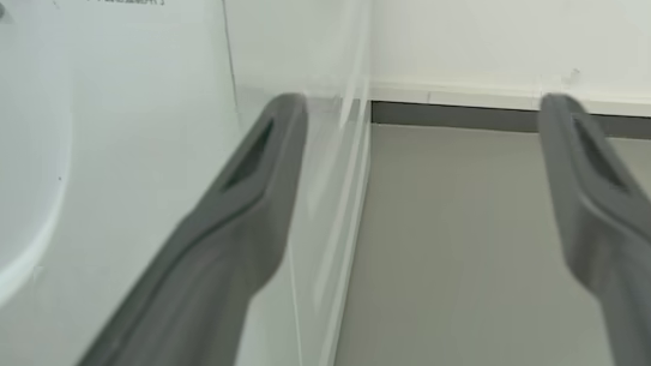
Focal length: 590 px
Question: Along the viewing direction, how far away is point column 26, row 306? [mm]
Answer: Approximately 347 mm.

Question: Distance from point column 618, row 115 to point column 26, row 306? [mm]
Answer: Approximately 823 mm.

Question: Say which is more distant from the camera: point column 487, row 108 or point column 143, row 29.
Answer: Point column 487, row 108.

Question: From where the camera stands, is point column 618, row 115 or point column 145, row 41 closer?
Answer: Point column 145, row 41.

Question: Is the distance from the camera to point column 222, row 340 greater than the distance to point column 349, row 145? (yes/no)
Answer: No.

